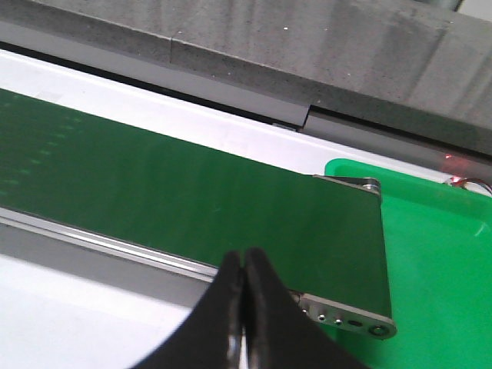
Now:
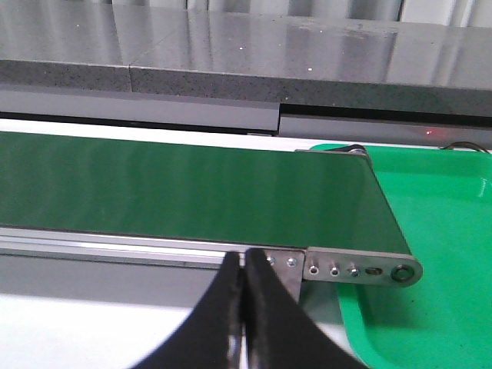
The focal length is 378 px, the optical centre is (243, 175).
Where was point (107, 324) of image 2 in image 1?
[122, 310]
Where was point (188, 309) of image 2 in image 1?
[189, 309]
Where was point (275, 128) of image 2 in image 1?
[301, 124]
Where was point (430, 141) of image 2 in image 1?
[446, 165]
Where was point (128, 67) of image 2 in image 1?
[171, 39]
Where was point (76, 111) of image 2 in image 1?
[113, 68]
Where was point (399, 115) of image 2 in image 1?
[424, 137]
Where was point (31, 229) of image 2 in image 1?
[70, 226]
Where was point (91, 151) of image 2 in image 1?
[126, 141]
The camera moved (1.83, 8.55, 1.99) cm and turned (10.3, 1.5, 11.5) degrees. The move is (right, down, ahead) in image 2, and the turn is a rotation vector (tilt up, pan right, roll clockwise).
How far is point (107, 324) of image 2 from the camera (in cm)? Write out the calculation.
In image 1: (122, 310)
Lens distortion: small
Without the rotation = (122, 310) rotated by (-10.3, -1.5, -11.5) degrees = (139, 420)
Parallax in y = 420 - 324 = 96 px
Pixels from centre = 420 - 175 = 245 px
Depth = (focal length * move down - pixels from centre * move ahead) / parallax = (378 * 8.55 - 245 * 1.99) / 96 = (3231.9 - 487.55) / 96 = 2744.35 / 96 = 28.6 cm
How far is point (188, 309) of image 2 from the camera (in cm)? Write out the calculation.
In image 1: (189, 309)
Lens distortion: small
Without the rotation = (189, 309) rotated by (-10.3, -1.5, -11.5) degrees = (211, 402)
Parallax in y = 402 - 309 = 93 px
Pixels from centre = 402 - 175 = 227 px
Depth = (focal length * move down - pixels from centre * move ahead) / parallax = (378 * 8.55 - 227 * 1.99) / 93 = (3231.9 - 451.73) / 93 = 2780.17 / 93 = 29.9 cm
